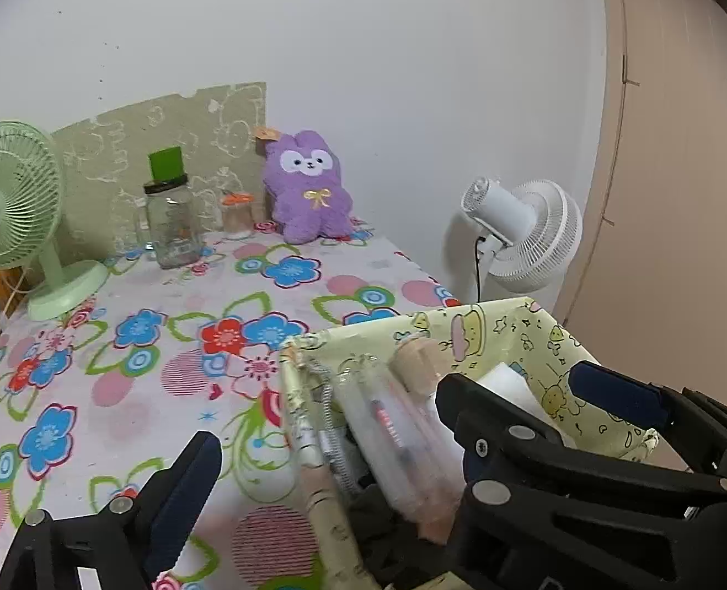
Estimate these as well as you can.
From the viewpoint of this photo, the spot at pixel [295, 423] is 14.2 cm away.
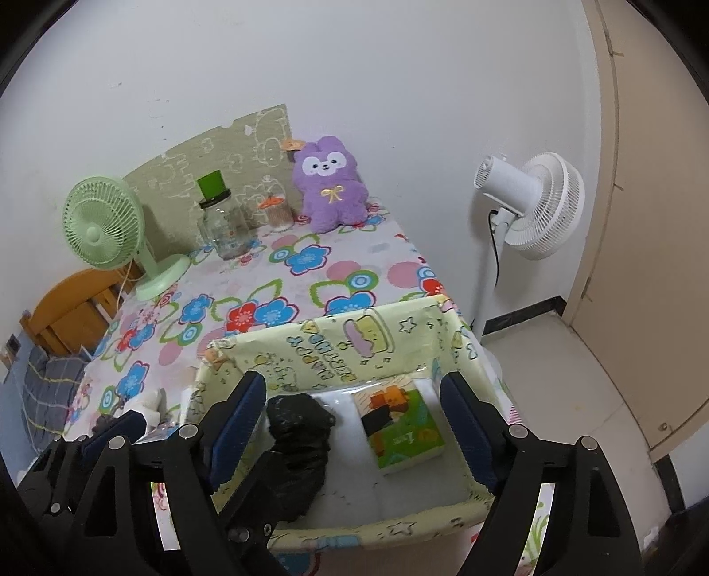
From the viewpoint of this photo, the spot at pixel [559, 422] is 74.5 cm away.
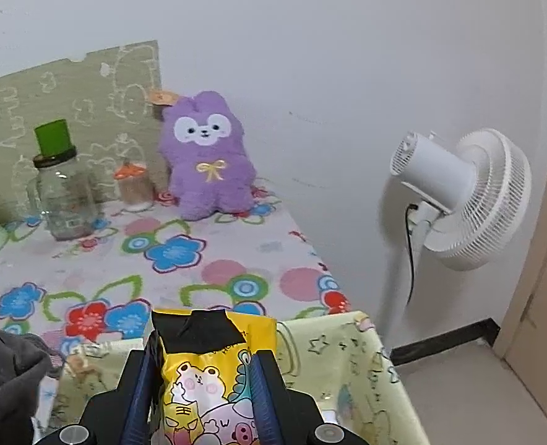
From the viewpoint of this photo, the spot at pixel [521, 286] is 107.8 cm away.
